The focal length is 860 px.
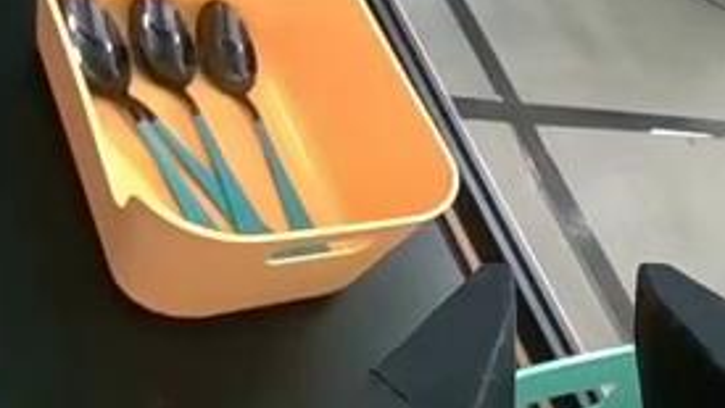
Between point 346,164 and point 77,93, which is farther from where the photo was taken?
point 346,164

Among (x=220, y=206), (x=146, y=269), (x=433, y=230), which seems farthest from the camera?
(x=433, y=230)

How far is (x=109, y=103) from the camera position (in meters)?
0.431

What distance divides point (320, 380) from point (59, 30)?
186 millimetres

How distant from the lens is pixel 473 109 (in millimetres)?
2003

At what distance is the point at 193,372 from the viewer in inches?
14.47

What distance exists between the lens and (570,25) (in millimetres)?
2473

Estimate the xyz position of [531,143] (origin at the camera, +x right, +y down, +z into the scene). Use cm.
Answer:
(40.4, -14.5, 201.0)

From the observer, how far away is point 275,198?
0.438m

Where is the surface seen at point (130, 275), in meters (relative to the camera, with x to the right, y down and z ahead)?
(-0.088, 0.027, 0.357)

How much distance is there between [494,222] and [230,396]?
0.183 meters

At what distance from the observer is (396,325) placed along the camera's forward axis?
42.5 cm

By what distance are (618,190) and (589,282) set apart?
355 mm

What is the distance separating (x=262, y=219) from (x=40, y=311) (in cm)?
10.7

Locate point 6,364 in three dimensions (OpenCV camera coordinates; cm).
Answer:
(-12.7, 5.8, 34.1)

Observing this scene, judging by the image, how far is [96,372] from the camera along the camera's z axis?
352 mm

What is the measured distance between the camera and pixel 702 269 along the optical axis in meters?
1.995

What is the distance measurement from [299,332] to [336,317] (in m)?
0.021

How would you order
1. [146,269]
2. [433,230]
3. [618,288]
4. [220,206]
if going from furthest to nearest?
[618,288]
[433,230]
[220,206]
[146,269]

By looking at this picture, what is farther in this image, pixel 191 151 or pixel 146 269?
pixel 191 151

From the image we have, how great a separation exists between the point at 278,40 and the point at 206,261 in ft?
0.628

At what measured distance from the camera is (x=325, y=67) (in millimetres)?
459

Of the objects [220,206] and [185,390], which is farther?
[220,206]
